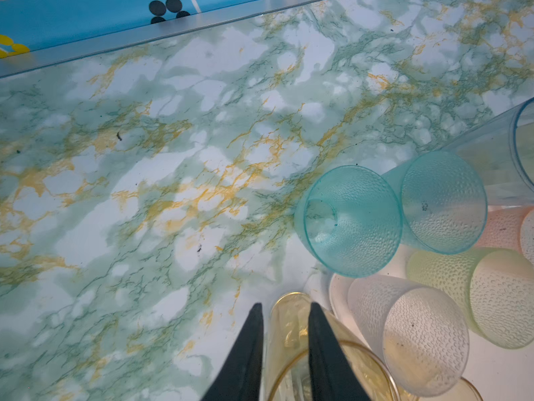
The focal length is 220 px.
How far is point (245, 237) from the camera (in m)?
0.269
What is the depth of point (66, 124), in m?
0.259
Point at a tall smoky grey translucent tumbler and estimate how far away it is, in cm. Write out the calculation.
Location: (506, 150)
Edge pixels: (517, 105), (517, 204)
Size in pixels = 204 - 105 = 99 px
Real size ~ 7.8 cm
Depth = focal length * real size / size in pixels = 220 * 7.8 / 99 = 17.3 cm
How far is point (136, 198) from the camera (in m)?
0.259
